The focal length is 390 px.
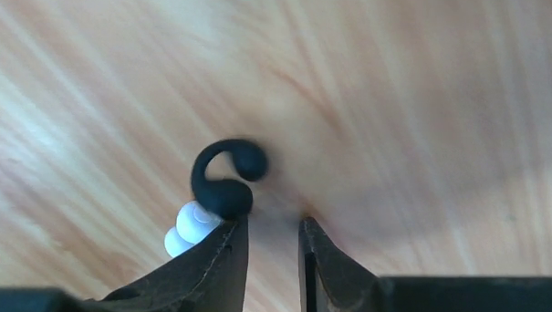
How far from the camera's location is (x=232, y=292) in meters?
0.116

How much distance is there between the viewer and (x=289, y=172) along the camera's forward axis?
137 millimetres

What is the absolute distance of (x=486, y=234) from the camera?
14.4 cm

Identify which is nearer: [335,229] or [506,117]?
[506,117]

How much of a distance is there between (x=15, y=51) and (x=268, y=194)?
0.301 feet

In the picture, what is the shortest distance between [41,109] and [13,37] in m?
0.023

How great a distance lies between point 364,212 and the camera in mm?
143

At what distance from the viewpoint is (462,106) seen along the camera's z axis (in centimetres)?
11.7

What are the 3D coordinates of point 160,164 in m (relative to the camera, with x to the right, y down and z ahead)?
(-0.041, 0.003, 0.140)

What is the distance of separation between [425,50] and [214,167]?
77 mm

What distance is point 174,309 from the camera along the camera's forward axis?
0.198 ft

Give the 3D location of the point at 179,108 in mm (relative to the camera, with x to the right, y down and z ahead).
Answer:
(-31, -15, 127)

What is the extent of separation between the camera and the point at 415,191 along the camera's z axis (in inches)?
5.35

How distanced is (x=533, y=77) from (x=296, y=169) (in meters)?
0.076

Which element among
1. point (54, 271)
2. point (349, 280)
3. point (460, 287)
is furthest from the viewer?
point (54, 271)

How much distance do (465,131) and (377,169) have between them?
3.0cm

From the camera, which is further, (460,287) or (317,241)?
(317,241)

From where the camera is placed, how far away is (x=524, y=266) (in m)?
0.151

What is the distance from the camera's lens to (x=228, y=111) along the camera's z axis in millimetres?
126

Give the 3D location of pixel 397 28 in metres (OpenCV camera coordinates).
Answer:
(0.033, -0.035, 0.107)

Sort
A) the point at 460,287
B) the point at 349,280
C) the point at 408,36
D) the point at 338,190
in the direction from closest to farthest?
1. the point at 460,287
2. the point at 349,280
3. the point at 408,36
4. the point at 338,190

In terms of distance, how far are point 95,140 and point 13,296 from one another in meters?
0.112
